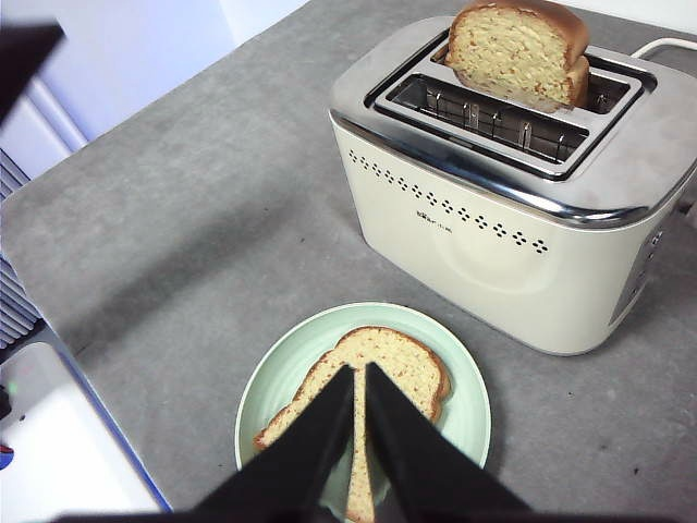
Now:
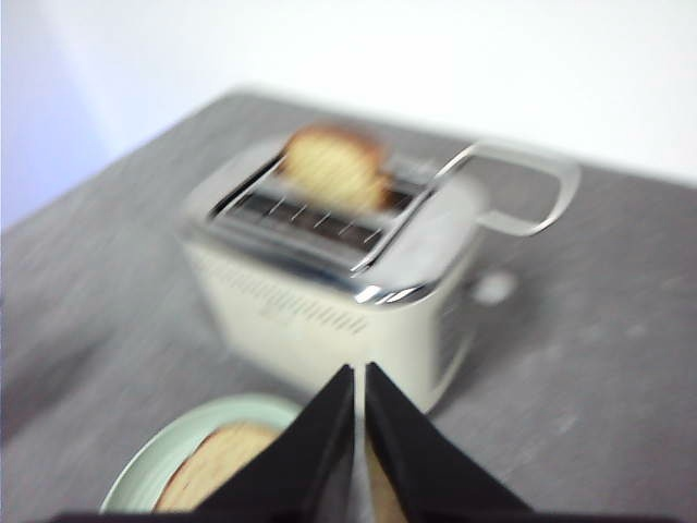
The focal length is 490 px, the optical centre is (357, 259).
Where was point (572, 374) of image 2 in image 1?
out of view
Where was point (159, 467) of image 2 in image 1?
[298, 354]
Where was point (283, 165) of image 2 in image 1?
[454, 43]
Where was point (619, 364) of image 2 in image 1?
out of view
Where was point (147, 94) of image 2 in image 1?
out of view
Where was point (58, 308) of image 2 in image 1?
[199, 188]
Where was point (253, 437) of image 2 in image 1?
[395, 340]
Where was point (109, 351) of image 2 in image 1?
[248, 235]
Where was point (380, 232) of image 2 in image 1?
[580, 133]
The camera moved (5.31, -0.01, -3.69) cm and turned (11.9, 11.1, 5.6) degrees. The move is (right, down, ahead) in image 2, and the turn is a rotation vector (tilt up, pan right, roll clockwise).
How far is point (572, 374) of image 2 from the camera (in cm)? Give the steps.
In image 1: out of view, so can't triangulate
Estimated depth ≈ 47.7 cm
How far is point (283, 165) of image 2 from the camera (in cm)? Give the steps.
In image 1: (454, 43)
Lens distortion: small
Without the rotation = (454, 43) rotated by (-11.9, -11.1, -5.6) degrees = (340, 155)
Disparity in x = 340 − 283 = 57 px
Pixels from centre = 340 − 357 = -17 px
Depth = (focal length × move right − pixels from centre × move ahead) ÷ disparity = (490 × 5.31 − (-17) × (-3.69)) ÷ 57 = (2601.9 − 62.73) ÷ 57 = 2539.17 ÷ 57 = 44.5 cm
